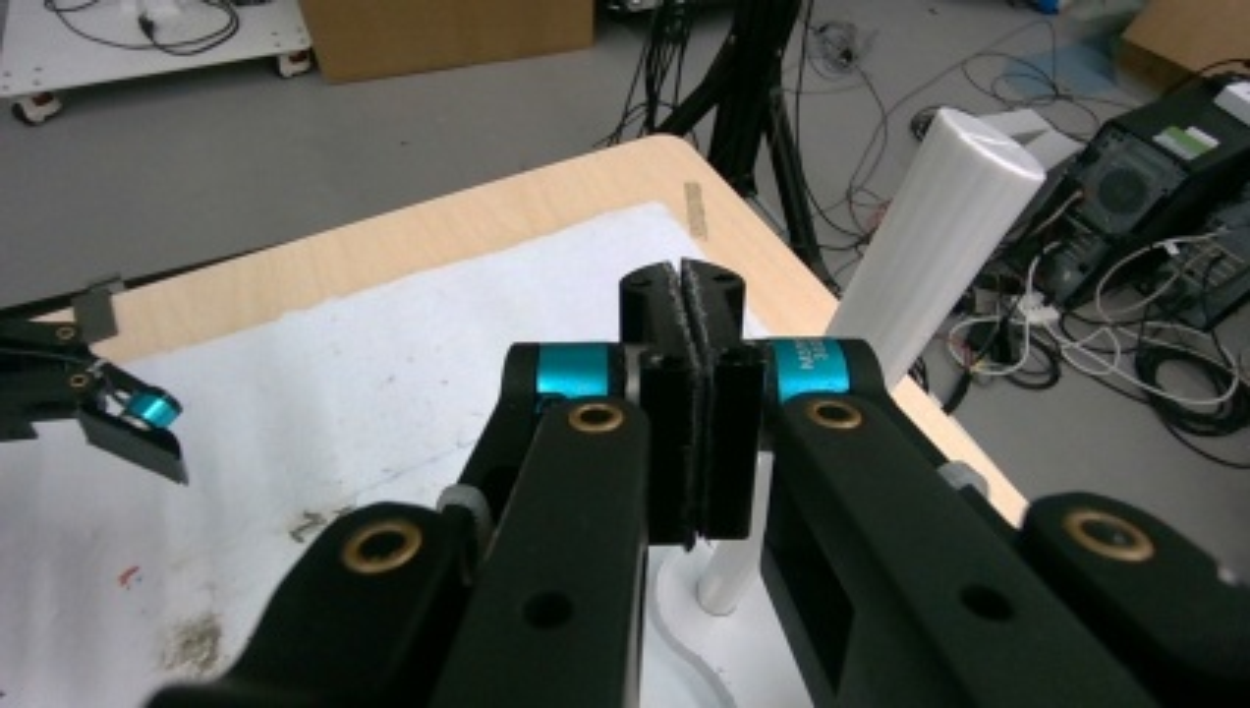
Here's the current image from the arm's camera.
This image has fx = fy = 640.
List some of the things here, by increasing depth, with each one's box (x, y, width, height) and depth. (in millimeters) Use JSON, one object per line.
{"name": "white cylinder", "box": [828, 109, 219, 280], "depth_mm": 103}
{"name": "black tripod", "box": [657, 0, 180, 292], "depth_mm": 1179}

